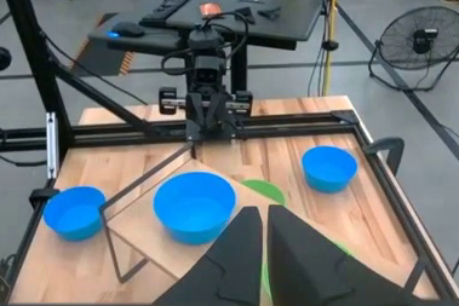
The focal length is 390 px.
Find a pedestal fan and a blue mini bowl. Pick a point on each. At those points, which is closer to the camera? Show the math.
Pedestal fan: at (422, 42), depth ~ 273.1 cm
Blue mini bowl: at (331, 166), depth ~ 87.1 cm
Depths: 87.1 < 273.1
Closer to the camera: blue mini bowl
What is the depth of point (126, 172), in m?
0.91
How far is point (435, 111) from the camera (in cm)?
262.8
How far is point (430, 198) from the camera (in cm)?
199.8
